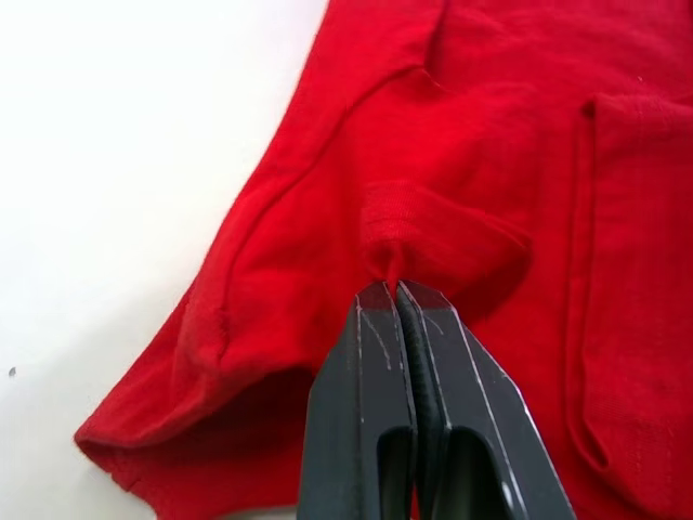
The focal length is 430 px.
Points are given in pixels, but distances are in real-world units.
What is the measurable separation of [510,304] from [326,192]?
67mm

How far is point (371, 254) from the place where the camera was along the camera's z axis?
0.322 ft

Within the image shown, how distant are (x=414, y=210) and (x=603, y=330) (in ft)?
0.198

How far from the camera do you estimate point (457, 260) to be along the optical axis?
0.108 m

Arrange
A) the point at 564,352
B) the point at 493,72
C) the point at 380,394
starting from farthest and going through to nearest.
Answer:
the point at 493,72 > the point at 564,352 > the point at 380,394

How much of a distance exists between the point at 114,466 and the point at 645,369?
134mm

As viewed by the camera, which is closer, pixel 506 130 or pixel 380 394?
pixel 380 394

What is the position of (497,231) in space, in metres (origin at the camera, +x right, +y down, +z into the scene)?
(0.042, -0.008, 0.117)

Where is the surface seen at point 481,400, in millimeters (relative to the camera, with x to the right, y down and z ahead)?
(19, 20, 61)

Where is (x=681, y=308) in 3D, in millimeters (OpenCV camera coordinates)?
(93, 14, 116)

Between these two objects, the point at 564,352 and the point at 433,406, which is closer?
the point at 433,406

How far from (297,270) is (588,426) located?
81mm

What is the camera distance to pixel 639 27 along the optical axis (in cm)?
17.4

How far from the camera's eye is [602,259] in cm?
12.4

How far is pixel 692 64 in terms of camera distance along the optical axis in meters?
0.158

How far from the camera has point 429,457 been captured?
6.0cm

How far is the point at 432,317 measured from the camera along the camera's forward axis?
0.244ft

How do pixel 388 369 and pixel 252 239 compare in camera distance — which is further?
pixel 252 239

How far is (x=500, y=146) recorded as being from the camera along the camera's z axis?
0.139 m

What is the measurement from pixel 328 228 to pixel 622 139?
104 mm

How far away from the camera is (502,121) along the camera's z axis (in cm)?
14.7

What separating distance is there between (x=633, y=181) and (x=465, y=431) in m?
0.121

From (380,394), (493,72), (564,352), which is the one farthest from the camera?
(493,72)
